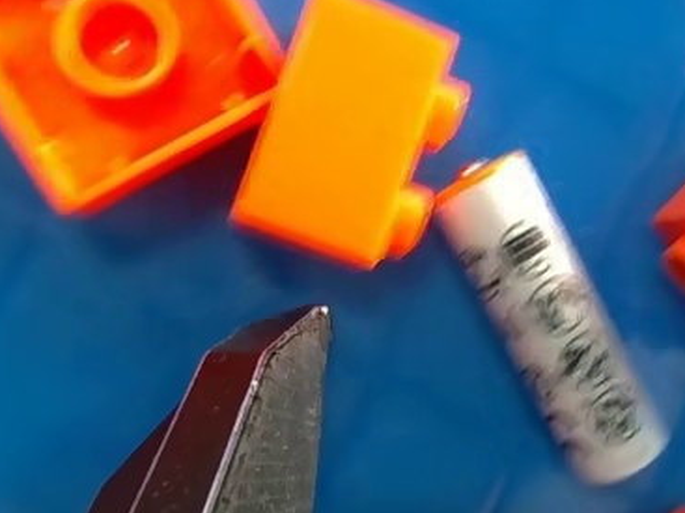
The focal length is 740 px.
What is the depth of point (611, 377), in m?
0.11
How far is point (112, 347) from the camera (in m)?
0.10
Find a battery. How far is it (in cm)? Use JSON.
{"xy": [551, 319], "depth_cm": 10.7}
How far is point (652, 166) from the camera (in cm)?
12.1
